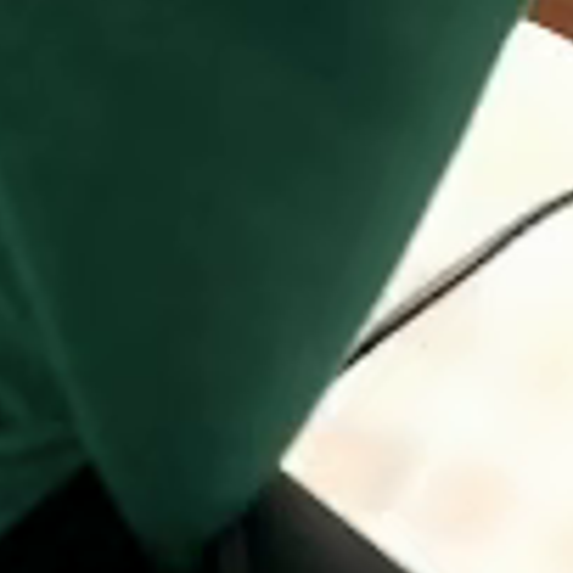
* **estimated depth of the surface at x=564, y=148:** 0.528m
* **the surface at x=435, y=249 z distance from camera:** 0.518m
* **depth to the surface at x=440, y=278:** 0.524m
